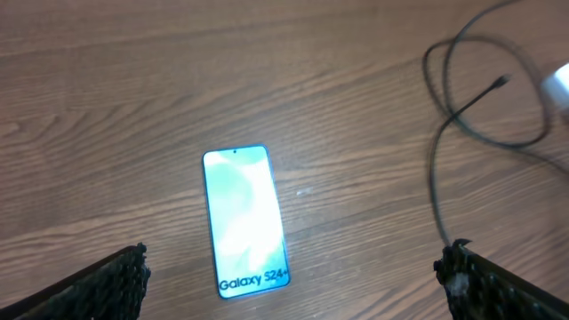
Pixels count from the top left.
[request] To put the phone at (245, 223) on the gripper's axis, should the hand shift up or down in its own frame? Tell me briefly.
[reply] Move the gripper down.
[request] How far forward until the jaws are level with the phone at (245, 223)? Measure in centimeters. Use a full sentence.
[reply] Counting only the direction the gripper points, the phone at (245, 223) is ahead of the jaw tips by 18.2 cm.
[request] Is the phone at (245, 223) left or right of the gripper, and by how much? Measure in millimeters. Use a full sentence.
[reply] With respect to the gripper tips, the lateral displacement of the phone at (245, 223) is 43 mm to the left.
